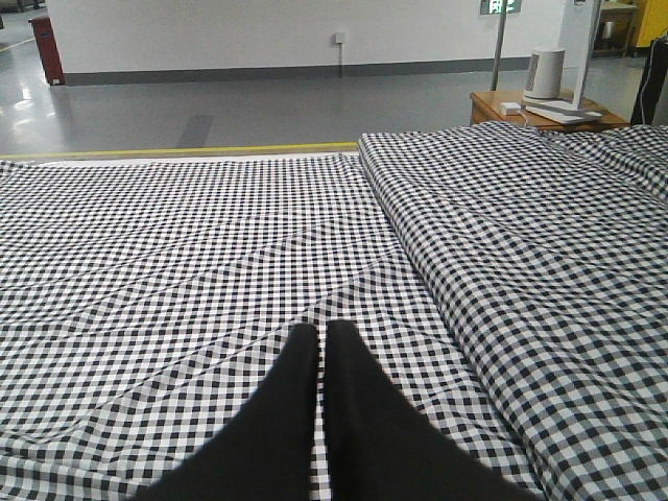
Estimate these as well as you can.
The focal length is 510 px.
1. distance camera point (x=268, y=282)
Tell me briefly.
Seen from the camera, point (x=268, y=282) lies at a depth of 94.2 centimeters.
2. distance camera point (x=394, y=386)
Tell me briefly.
Seen from the camera, point (x=394, y=386) lies at a depth of 8.6 centimeters.
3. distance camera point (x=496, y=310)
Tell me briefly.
Seen from the camera, point (x=496, y=310) lies at a depth of 72.1 centimeters.
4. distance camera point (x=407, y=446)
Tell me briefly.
Seen from the camera, point (x=407, y=446) lies at a depth of 7.0 centimeters.
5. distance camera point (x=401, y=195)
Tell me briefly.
Seen from the camera, point (x=401, y=195) lies at a depth of 109.7 centimeters.
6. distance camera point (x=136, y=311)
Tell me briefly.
Seen from the camera, point (x=136, y=311) lies at a depth of 87.3 centimeters.
